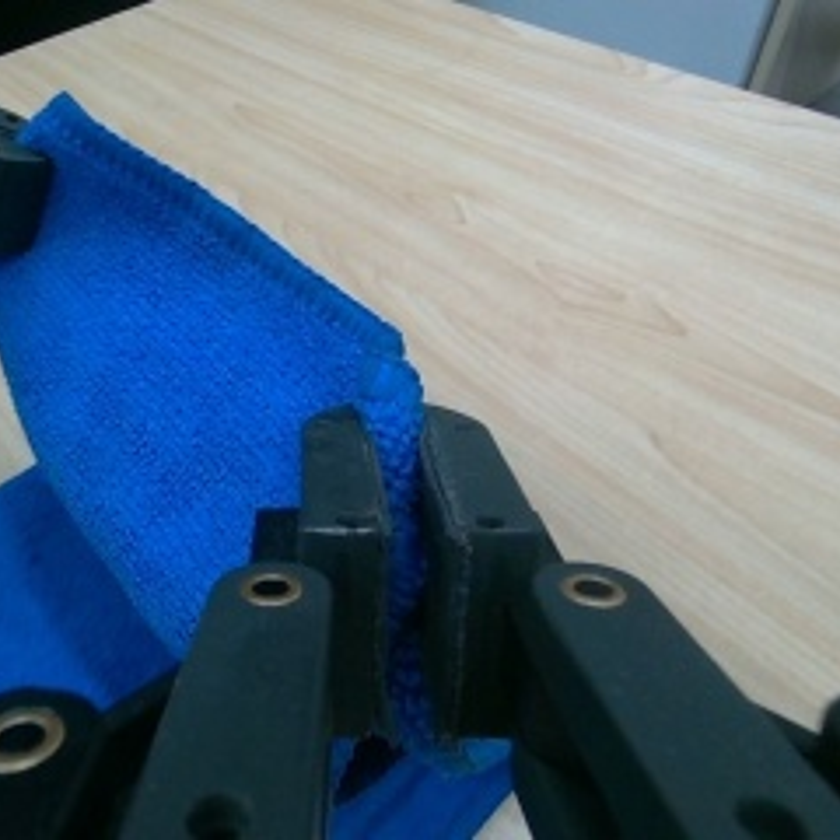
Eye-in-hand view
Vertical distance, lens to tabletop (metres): 0.184
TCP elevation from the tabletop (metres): 0.094
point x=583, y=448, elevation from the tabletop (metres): 0.000
